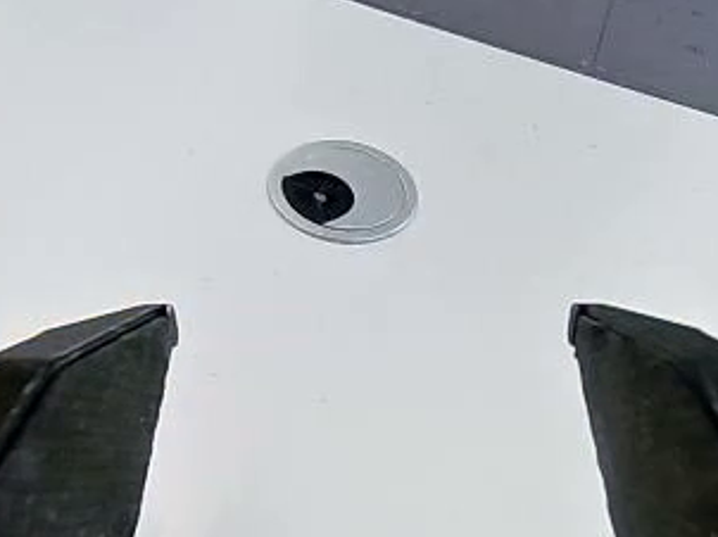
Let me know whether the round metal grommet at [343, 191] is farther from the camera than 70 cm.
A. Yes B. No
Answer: B
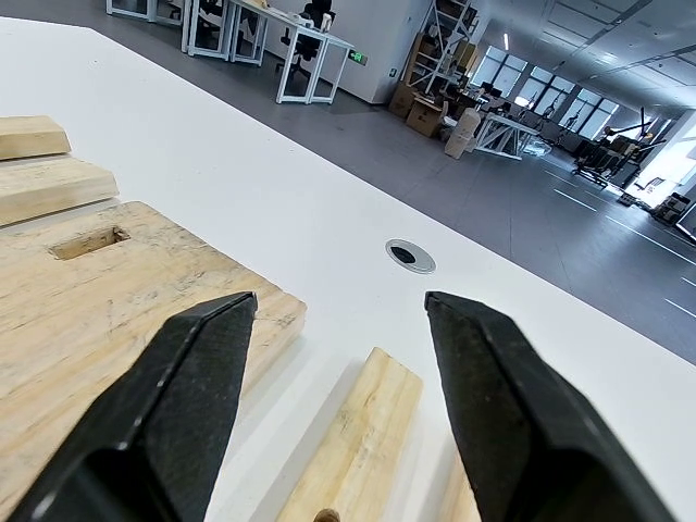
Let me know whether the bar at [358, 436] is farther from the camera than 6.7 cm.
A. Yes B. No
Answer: A
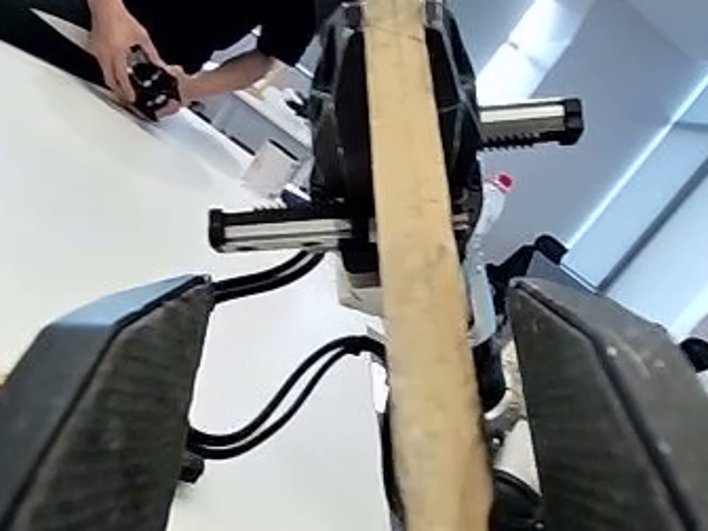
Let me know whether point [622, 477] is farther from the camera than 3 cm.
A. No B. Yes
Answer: B
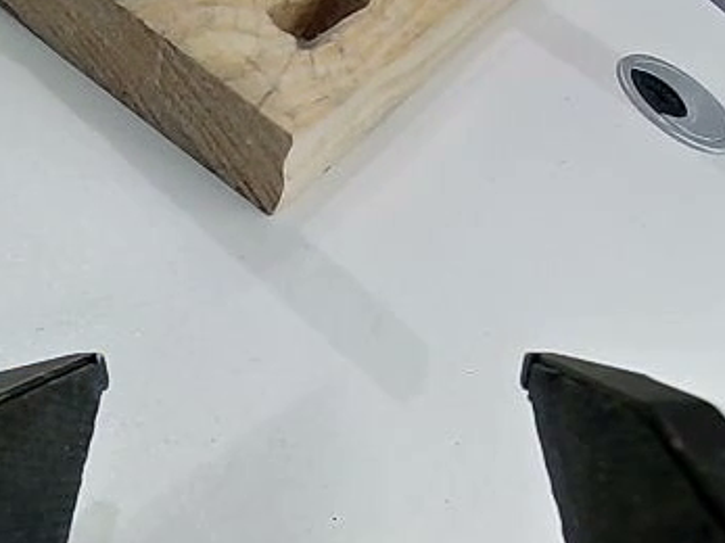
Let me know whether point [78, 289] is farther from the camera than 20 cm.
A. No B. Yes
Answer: A
